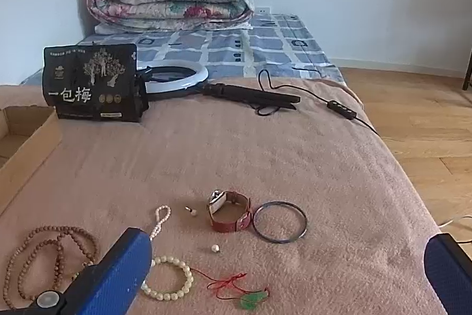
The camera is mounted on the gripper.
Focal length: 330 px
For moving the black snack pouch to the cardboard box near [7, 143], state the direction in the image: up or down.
Down
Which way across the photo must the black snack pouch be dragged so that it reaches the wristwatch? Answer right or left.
Right
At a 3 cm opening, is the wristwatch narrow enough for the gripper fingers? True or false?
False
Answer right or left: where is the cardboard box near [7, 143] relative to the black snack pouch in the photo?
Left
